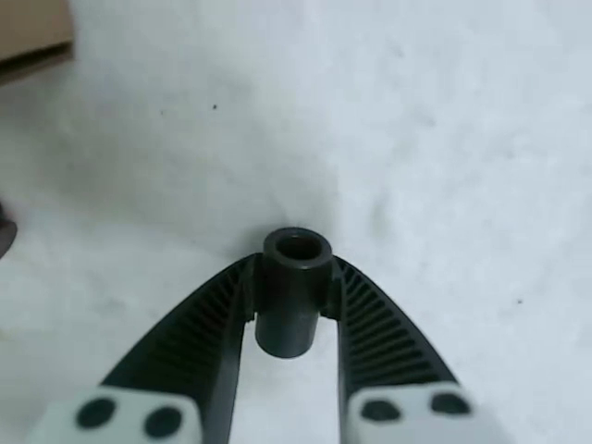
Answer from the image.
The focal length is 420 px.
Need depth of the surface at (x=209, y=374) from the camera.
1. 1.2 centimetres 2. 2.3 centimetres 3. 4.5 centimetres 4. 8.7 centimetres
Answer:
4
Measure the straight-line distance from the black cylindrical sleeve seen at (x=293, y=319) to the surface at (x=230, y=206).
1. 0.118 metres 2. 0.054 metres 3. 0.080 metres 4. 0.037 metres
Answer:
4
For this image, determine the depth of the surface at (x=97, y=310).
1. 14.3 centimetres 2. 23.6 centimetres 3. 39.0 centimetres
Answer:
1
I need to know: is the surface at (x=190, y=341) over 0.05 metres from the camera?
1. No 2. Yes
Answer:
2
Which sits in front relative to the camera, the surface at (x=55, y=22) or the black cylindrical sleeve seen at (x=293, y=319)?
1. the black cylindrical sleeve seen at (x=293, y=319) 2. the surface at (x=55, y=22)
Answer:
2
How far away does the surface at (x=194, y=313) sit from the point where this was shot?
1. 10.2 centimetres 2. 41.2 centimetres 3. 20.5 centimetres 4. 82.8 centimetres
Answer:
1
